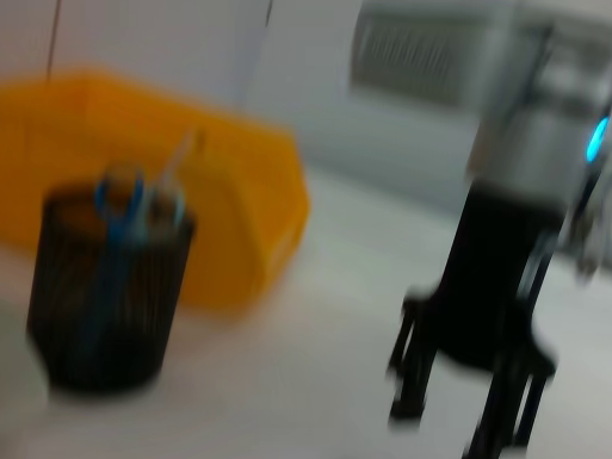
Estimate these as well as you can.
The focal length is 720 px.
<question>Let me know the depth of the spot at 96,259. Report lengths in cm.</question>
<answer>37.6 centimetres from the camera.</answer>
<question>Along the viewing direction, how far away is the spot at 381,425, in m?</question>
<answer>Roughly 0.459 metres.</answer>
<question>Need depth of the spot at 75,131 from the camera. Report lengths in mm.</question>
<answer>It's 494 millimetres away.</answer>
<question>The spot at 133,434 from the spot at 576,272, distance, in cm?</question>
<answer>It's about 59.9 centimetres.</answer>
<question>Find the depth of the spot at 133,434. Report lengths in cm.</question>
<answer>About 39.5 centimetres from the camera.</answer>
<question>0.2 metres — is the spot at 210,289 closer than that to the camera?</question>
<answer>no</answer>
